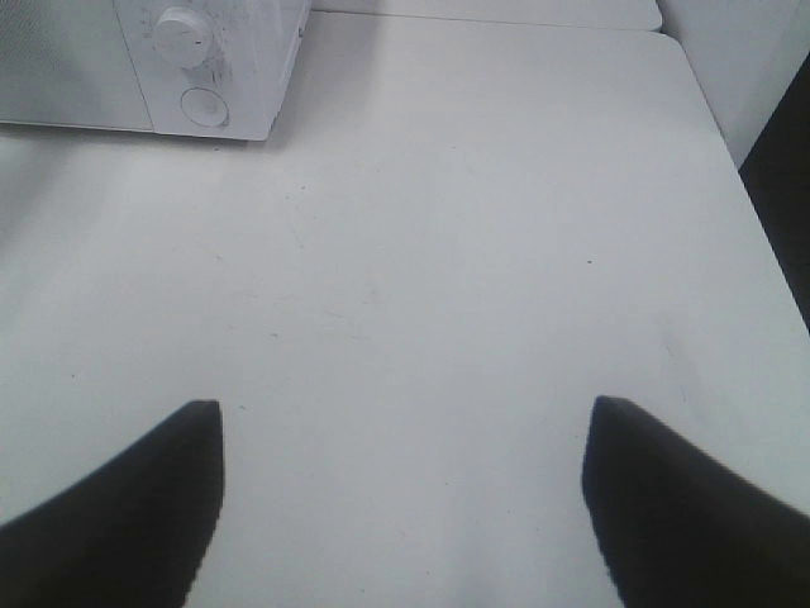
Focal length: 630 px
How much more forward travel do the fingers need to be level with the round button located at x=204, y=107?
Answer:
About 16.3 inches
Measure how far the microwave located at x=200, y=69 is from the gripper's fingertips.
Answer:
About 16.6 inches
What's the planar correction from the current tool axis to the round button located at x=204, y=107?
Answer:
5.8 inches to the left and 0.8 inches up
